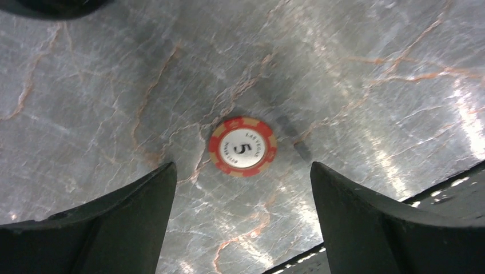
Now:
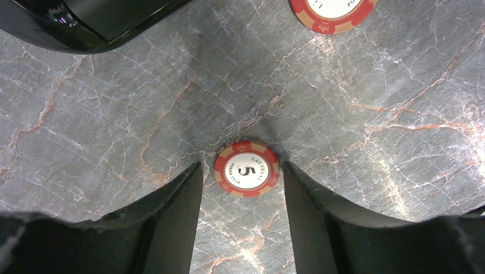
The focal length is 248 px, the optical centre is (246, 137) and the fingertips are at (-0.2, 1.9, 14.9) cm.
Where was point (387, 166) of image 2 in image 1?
[389, 124]
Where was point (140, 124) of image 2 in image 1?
[128, 99]
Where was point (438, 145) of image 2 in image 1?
[439, 96]
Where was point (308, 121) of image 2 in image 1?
[303, 80]
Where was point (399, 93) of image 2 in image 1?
[395, 42]
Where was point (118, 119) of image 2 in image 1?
[103, 96]
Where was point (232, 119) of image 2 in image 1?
[224, 85]
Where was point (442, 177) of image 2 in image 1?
[446, 130]
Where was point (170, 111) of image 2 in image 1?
[158, 82]
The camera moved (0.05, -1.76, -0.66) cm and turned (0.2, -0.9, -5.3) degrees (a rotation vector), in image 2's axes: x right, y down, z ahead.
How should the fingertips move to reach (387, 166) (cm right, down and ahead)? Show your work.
Same point in image 1: (389, 124)
Lens distortion: small
Corrected for the turn = (389, 124) rotated by (-0.2, 0.9, 5.3) degrees = (395, 138)
Shift in y = 138 - 166 = -28 px
Pixels from centre = 138 - 137 = 1 px
Depth = (focal length × move down - pixels from centre × move ahead) / shift = (248 × (-1.76) - 1 × (-0.66)) / (-28) = (-436.48 - (-0.66)) / (-28) = -435.82 / (-28) = 15.6 cm
Right of the camera = (x - centre x) × depth / focal length = (387 - 246) × 15.6 / 248 = 8.9 cm
Down from the camera = (y - centre y) × depth / focal length = (166 - 137) × 15.6 / 248 = 1.8 cm
From the fingertips = (right, down, depth) - fingertips = (8.9, 1.8, 15.6) - (-0.2, 1.9, 14.9) = (9.1, -0.1, 0.7) cm
Would closing now pinch that exact spot? no
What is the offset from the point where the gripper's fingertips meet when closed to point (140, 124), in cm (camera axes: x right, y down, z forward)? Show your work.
Same point in image 1: (128, 99)
Lens distortion: small
Corrected for the turn = (128, 99) rotated by (-0.2, 0.9, 5.3) degrees = (137, 90)
Shift in y = 90 - 124 = -34 px
Pixels from centre = 90 - 137 = -47 px
Depth = (focal length × move down - pixels from centre × move ahead) / shift = (248 × (-1.76) - (-47) × (-0.66)) / (-34) = (-436.48 - 31.02) / (-34) = -467.5 / (-34) = 13.8 cm
Right of the camera = (x - centre x) × depth / focal length = (140 - 246) × 13.8 / 248 = -5.9 cm
Down from the camera = (y - centre y) × depth / focal length = (124 - 137) × 13.8 / 248 = -0.7 cm
From the fingertips = (right, down, depth) - fingertips = (-5.9, -0.7, 13.8) - (-0.2, 1.9, 14.9) = (-5.7, -2.6, -1.1) cm
Would closing now pinch that exact spot? no
